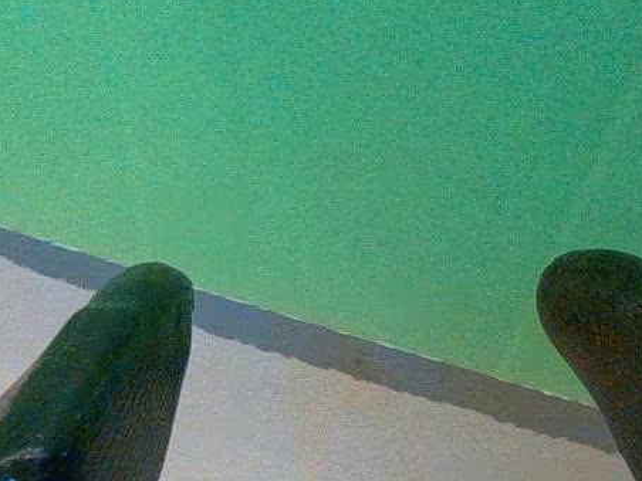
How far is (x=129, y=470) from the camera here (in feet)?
0.231

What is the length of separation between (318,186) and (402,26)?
0.137 feet

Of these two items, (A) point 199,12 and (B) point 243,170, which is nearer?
(A) point 199,12

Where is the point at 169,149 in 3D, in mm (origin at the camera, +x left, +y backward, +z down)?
(37, -141, -22)

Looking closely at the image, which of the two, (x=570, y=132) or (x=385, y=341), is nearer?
(x=570, y=132)

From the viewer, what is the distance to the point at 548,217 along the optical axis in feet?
0.390

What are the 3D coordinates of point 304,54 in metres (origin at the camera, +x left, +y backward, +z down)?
(0.003, -0.116, -0.038)

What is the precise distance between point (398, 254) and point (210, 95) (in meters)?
0.057

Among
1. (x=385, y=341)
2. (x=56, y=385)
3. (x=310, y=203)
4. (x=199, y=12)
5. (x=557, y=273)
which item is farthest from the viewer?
(x=385, y=341)

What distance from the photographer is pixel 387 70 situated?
0.368 ft

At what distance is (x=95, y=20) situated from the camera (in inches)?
4.93

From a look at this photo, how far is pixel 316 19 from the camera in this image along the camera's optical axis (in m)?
0.111

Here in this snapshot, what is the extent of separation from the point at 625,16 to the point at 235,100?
0.078m

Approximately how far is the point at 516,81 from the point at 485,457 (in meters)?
0.134

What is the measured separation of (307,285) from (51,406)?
0.096 m

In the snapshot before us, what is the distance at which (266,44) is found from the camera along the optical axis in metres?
0.117

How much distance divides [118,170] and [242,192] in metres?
0.035

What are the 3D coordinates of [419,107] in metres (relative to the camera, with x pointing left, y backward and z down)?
(-0.020, -0.114, -0.027)

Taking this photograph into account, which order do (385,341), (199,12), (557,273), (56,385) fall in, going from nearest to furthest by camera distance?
1. (56,385)
2. (557,273)
3. (199,12)
4. (385,341)

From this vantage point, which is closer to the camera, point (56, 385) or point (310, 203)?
point (56, 385)

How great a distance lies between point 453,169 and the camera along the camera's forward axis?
0.394ft

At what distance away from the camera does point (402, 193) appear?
0.128 metres

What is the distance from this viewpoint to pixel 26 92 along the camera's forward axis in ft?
0.472
